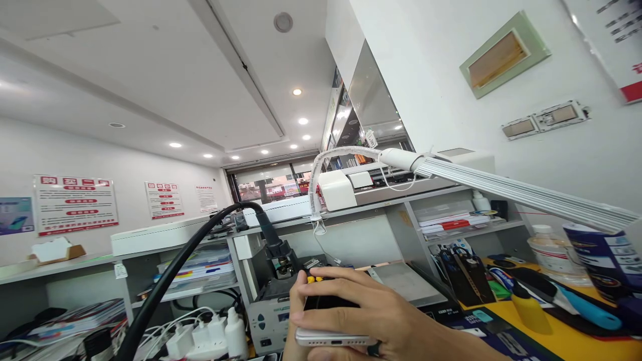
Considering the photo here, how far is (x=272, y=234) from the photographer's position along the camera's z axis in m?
0.444

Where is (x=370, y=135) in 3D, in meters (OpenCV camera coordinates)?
(0.359, -0.412, 1.103)

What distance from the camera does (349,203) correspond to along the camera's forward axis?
465 mm

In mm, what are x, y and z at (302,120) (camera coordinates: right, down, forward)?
(-269, -1340, 2716)

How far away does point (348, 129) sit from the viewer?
167.1cm

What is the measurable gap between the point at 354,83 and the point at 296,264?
1.355 metres

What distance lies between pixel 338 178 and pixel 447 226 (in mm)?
365

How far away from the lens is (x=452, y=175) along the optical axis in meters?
0.199

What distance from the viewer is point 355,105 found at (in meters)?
1.167

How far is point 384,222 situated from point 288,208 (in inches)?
16.31

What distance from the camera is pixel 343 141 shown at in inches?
77.87

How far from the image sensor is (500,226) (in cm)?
48.8

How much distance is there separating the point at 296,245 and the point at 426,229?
1.578 ft

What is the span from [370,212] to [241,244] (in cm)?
48.0

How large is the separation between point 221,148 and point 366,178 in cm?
376.1

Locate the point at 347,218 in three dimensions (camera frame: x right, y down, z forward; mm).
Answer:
(116, 202, 653)

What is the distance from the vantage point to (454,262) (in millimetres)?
415

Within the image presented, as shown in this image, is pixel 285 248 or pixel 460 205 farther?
pixel 460 205

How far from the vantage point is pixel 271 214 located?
47.2cm
